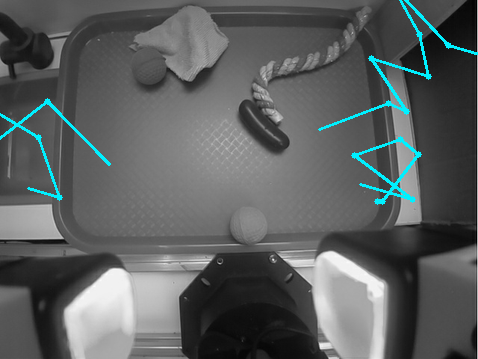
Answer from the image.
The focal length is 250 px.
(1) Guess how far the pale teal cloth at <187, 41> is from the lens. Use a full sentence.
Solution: The distance between the camera and the pale teal cloth at <187, 41> comes out to 27.8 centimeters.
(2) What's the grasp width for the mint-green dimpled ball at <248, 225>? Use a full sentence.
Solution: The true width of the mint-green dimpled ball at <248, 225> is 3.9 centimeters.
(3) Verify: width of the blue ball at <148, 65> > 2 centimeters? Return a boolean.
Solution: True
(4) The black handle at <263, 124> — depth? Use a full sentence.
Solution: The distance between the camera and the black handle at <263, 124> comes out to 27.5 centimeters.
